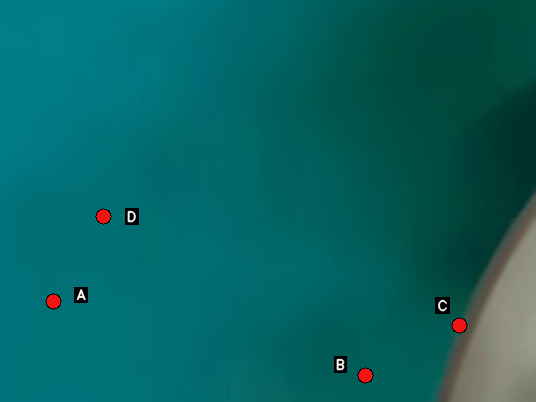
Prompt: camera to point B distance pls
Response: Depth: 135 millimetres.

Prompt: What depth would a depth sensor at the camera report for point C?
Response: Depth: 130 millimetres.

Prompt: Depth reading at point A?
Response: 150 millimetres or so.

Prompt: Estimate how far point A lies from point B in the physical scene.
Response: 56 millimetres or so.

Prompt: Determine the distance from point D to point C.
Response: Close to 63 millimetres.

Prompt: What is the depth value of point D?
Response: Roughly 145 millimetres.

